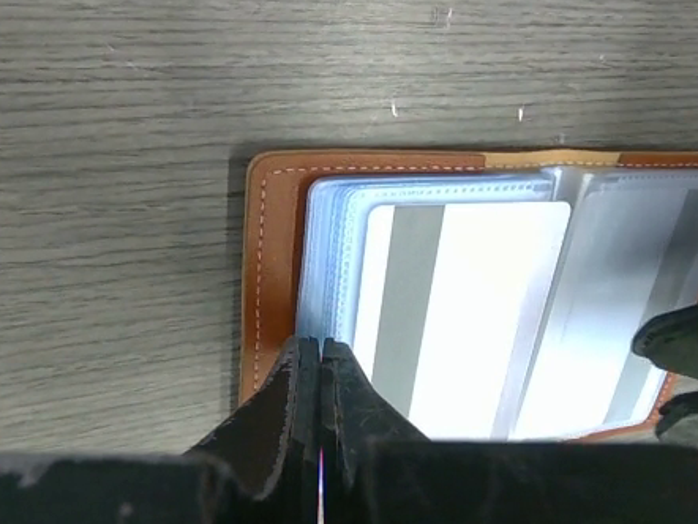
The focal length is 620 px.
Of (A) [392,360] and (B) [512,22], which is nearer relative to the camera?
(B) [512,22]

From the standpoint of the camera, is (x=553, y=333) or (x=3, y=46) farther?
(x=553, y=333)

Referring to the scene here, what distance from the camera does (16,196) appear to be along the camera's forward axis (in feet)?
0.396

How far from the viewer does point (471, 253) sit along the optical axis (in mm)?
162

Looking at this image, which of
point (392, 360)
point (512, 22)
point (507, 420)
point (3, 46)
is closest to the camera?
point (3, 46)

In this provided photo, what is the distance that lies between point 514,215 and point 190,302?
8.4 centimetres

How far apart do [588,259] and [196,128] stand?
11.4 cm

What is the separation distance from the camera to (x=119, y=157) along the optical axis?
0.125 m

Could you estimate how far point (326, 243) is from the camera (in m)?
0.145

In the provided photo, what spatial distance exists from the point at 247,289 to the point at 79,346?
4.0cm

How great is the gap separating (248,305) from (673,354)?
114mm

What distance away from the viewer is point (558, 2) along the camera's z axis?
145 millimetres

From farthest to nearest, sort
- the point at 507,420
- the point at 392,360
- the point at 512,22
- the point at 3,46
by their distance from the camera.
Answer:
the point at 507,420, the point at 392,360, the point at 512,22, the point at 3,46

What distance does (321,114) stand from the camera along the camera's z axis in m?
0.136

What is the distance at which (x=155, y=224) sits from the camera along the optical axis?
0.134m

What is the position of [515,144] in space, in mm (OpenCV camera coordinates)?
(42, -29, 158)

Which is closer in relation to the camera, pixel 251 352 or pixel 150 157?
pixel 150 157

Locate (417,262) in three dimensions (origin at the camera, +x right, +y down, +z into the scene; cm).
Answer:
(1.7, 0.0, 15.7)

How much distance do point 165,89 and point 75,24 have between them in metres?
0.019

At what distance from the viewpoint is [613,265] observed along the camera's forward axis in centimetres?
18.2

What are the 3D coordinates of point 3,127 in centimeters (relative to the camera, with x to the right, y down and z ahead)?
(-6.5, -2.5, 11.5)

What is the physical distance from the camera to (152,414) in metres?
0.154
